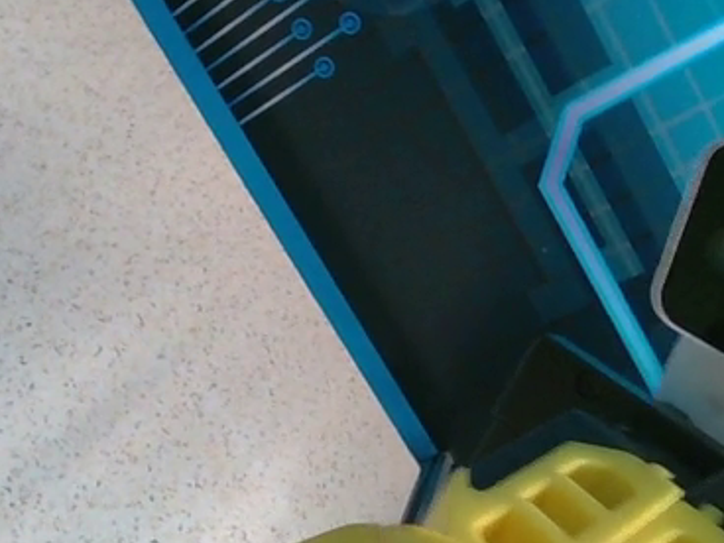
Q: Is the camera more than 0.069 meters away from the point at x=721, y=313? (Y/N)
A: Y.
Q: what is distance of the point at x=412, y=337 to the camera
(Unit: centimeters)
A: 71.8 centimeters.
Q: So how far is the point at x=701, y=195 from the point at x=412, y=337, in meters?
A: 0.579 meters.
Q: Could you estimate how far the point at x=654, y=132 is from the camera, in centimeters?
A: 60.0 centimeters.
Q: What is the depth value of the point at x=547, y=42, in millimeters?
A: 603 millimeters.
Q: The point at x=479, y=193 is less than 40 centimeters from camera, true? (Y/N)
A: N.
